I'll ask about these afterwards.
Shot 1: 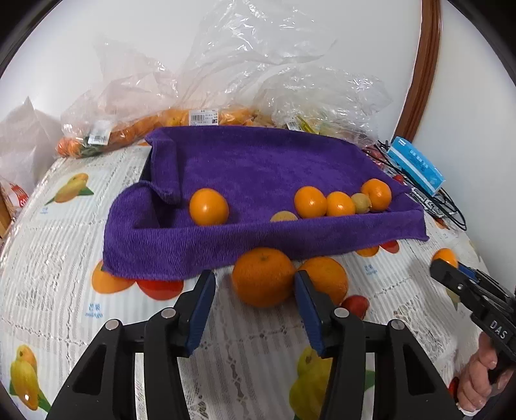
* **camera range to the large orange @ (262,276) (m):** 0.118
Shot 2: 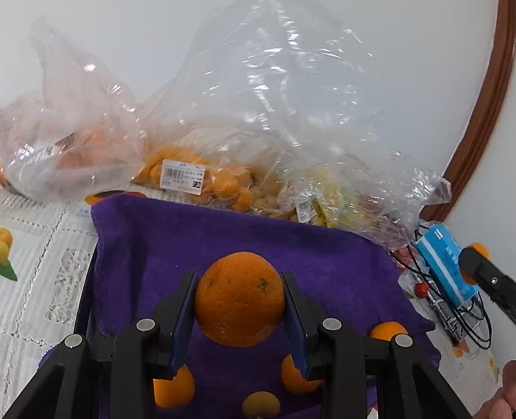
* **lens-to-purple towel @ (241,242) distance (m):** 0.269
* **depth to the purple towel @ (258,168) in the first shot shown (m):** 0.255
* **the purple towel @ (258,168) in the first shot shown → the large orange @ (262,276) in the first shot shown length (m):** 0.173
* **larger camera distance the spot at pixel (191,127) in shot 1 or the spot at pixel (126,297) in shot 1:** spot at pixel (191,127) in shot 1
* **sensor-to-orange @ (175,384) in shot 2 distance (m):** 0.113
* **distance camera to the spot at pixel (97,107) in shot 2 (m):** 0.159
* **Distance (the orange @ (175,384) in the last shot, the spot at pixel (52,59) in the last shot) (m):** 0.264
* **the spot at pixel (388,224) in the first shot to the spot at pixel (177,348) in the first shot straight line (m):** 0.219
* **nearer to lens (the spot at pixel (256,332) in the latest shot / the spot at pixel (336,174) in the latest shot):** spot at pixel (256,332) in the latest shot
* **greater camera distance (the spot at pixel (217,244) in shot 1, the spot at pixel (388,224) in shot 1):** spot at pixel (388,224) in shot 1
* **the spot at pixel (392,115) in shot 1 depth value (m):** 0.487
